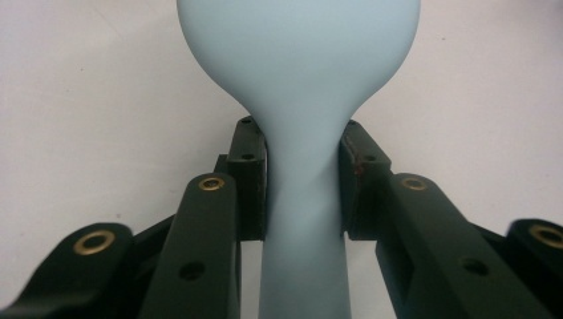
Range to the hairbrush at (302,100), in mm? Somewhere near 82 mm.
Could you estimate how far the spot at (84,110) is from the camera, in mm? The camera is 158 mm from the spot at (84,110).
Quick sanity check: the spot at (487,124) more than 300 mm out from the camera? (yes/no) No
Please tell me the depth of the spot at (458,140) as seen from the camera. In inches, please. About 7.2 in.
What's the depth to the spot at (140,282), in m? Somewhere near 0.062 m.
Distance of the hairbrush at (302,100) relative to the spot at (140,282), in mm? They're about 60 mm apart.
